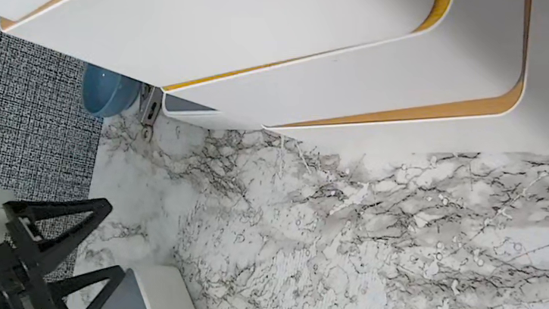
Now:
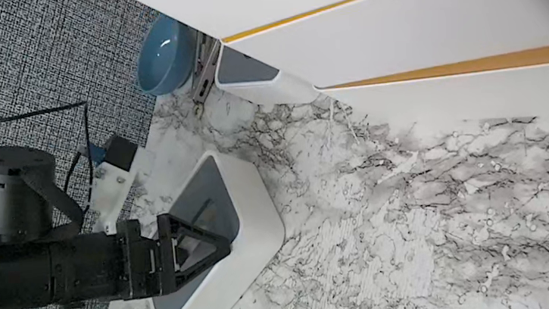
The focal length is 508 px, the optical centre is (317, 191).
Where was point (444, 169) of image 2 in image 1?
[394, 201]
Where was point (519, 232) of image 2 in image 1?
[467, 267]
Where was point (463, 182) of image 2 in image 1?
[413, 216]
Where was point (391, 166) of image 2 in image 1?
[342, 197]
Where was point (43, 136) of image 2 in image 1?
out of view
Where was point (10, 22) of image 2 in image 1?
out of view
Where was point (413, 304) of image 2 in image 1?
out of view
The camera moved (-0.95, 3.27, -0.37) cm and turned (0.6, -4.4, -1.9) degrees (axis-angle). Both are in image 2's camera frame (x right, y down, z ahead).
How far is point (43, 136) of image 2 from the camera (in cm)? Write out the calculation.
In image 1: out of view, so can't triangulate
Estimated depth: about 78.4 cm
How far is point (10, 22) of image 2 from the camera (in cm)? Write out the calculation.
In image 1: out of view, so can't triangulate
Estimated depth: about 73.8 cm
